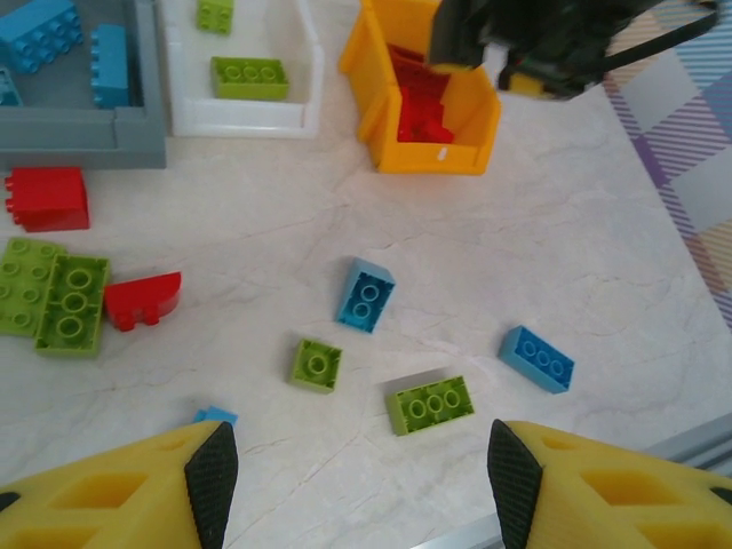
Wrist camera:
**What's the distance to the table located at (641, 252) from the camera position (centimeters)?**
55.1

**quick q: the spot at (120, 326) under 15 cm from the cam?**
No.

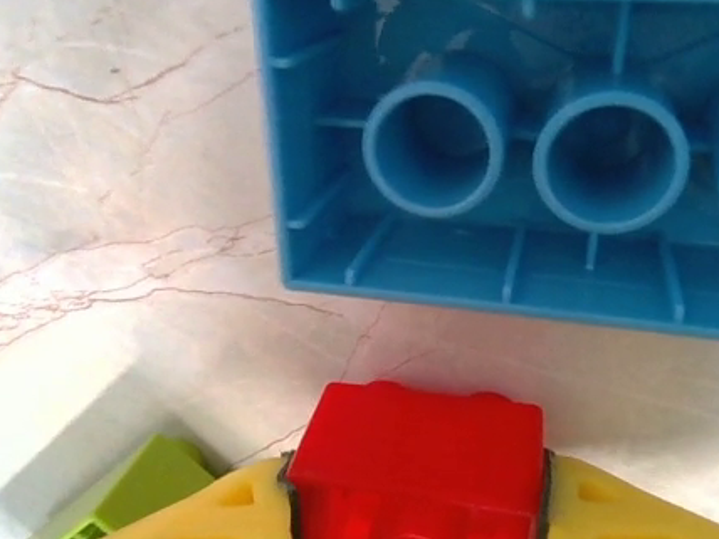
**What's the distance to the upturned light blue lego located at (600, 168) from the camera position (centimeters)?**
7.1

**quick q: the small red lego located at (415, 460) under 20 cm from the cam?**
Yes.

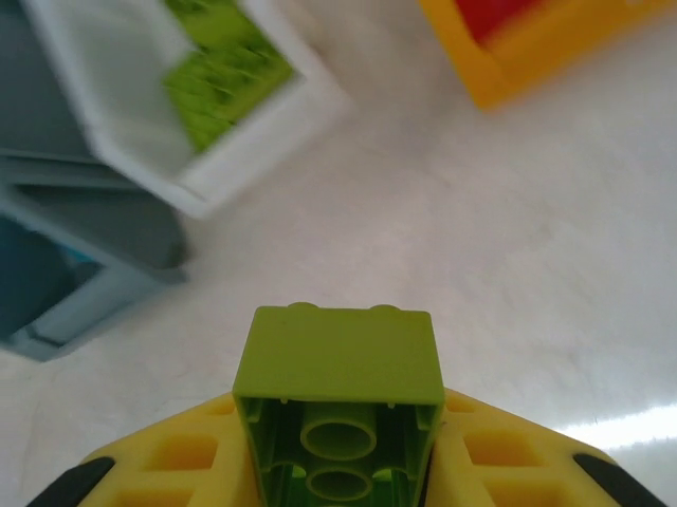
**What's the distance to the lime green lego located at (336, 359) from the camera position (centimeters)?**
7.0

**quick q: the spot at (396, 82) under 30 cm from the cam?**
Yes.

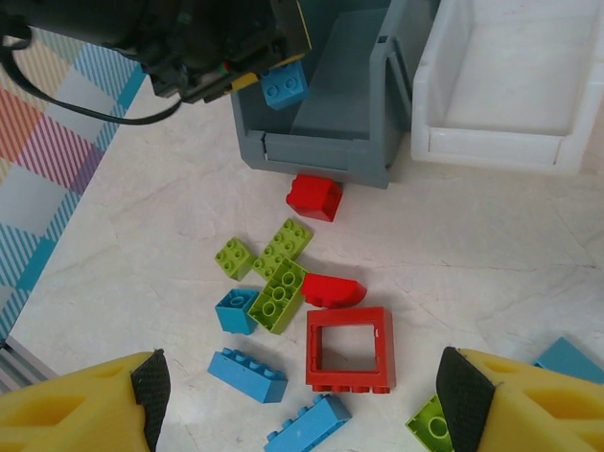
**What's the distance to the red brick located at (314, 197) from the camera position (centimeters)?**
35.1

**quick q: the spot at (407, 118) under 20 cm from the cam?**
No.

